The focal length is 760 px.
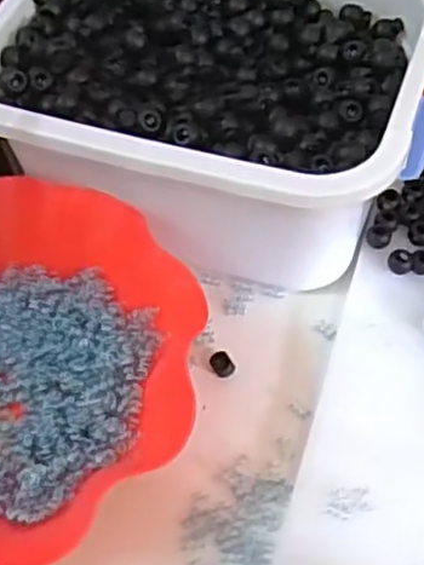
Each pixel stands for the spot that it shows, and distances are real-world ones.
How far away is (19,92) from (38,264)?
99 mm

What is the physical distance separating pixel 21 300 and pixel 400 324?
0.746 ft

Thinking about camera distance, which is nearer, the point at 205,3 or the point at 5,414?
the point at 5,414

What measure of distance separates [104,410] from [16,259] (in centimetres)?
12.0

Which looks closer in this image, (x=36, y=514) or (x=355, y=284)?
(x=36, y=514)

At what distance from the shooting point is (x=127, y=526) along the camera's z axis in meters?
0.403

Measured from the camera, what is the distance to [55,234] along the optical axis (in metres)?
0.465

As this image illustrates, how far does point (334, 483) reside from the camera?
39.5 cm

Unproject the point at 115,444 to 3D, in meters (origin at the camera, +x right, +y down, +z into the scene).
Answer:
(-0.051, 0.087, 0.404)

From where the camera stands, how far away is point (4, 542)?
14.15 inches

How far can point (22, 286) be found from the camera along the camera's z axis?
46.8 centimetres

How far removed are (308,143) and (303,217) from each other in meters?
0.039

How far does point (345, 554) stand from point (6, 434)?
198 mm

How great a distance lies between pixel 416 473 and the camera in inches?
15.59

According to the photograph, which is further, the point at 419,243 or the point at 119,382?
the point at 419,243

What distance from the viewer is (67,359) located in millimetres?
441

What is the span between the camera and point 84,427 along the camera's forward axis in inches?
16.29

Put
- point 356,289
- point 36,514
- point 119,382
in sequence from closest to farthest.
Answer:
point 36,514 < point 119,382 < point 356,289

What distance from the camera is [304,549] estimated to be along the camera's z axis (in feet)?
1.245

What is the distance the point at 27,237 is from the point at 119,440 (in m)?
0.142

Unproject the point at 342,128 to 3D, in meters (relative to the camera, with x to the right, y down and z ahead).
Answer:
(0.071, -0.083, 0.418)

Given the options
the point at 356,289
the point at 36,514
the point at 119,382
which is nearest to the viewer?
the point at 36,514

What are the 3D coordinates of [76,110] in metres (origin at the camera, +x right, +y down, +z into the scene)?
(-0.073, -0.093, 0.431)
